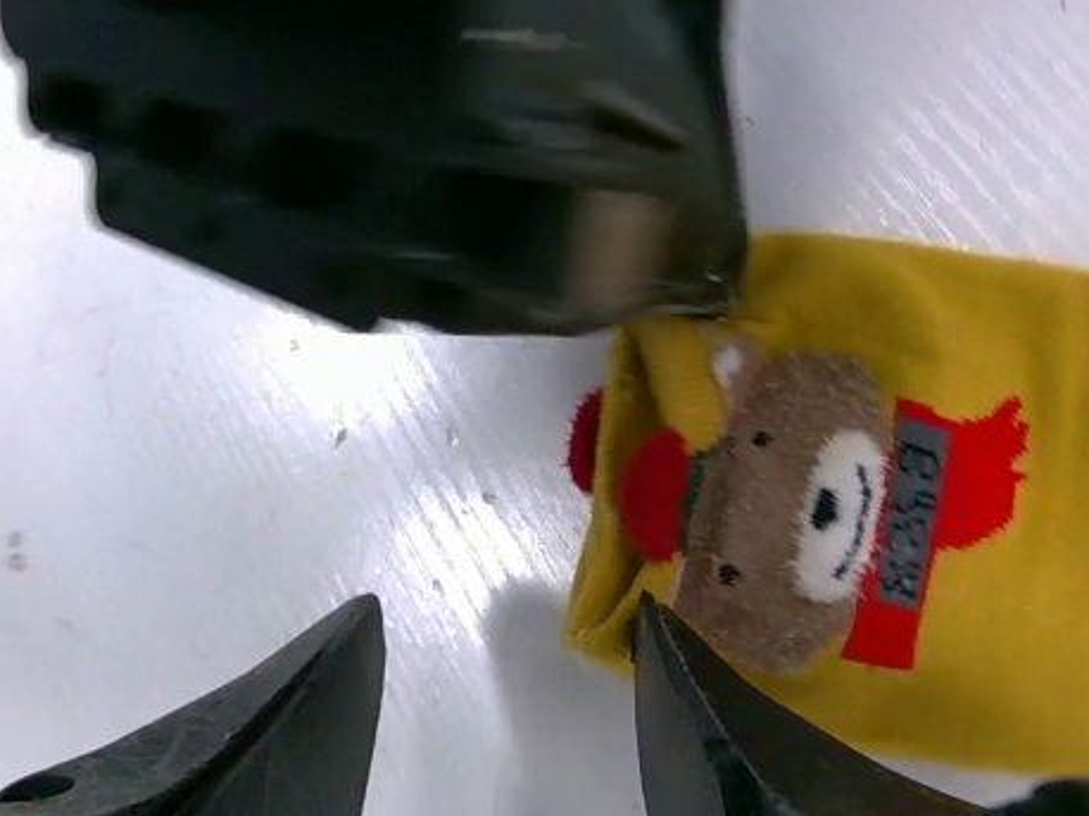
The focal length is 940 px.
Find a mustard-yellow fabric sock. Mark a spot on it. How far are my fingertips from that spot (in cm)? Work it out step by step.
Where the fingertips would meet: pixel (504, 625), depth ≈ 14.9 cm
Mustard-yellow fabric sock: pixel (959, 496), depth ≈ 14.8 cm
Forward = object depth - fingertip depth = 14.8 - 14.9 = -0.1 cm
Right of the fingertips ≈ 7.3 cm
Down from the fingertips ≈ -2.1 cm
Straight-line distance = √(forward² + right² + down²) = √((-0.1)² + 7.3² + (-2.1)²) = 7.6 cm
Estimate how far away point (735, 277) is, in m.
0.150
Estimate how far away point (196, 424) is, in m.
0.200
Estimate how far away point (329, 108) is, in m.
0.066
